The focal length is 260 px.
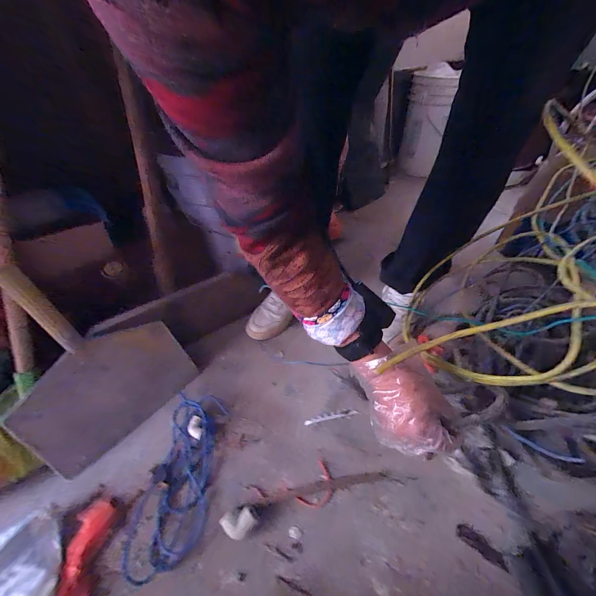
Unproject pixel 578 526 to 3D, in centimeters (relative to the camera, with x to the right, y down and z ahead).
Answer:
(39.2, 32.0, 36.9)

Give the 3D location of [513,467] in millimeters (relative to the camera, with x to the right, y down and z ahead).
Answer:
(343, 270, 420)

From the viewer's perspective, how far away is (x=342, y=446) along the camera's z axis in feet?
1.480

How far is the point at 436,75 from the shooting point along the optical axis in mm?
1033

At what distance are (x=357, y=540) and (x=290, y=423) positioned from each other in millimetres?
184

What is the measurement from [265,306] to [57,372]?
0.376 metres

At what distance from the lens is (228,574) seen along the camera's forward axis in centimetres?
34.2

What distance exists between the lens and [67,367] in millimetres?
418

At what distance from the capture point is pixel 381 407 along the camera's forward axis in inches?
12.41

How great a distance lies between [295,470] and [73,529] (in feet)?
1.036

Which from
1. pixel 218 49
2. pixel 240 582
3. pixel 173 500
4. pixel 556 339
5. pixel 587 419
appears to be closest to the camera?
pixel 218 49

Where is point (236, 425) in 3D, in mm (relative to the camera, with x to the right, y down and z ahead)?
(-112, 229, 476)

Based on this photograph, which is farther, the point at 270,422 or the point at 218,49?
the point at 270,422

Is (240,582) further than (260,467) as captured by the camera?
No

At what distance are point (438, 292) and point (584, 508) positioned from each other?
1.357 ft

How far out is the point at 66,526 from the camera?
14.40 inches

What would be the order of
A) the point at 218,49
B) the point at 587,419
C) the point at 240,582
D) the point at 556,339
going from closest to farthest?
the point at 218,49 < the point at 587,419 < the point at 240,582 < the point at 556,339

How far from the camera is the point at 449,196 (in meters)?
0.470

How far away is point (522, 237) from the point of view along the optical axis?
1.658 ft

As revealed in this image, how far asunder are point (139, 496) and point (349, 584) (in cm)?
32.0

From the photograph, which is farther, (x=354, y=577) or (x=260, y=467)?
(x=260, y=467)

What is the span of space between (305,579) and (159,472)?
0.851ft

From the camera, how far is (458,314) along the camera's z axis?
59.8 centimetres
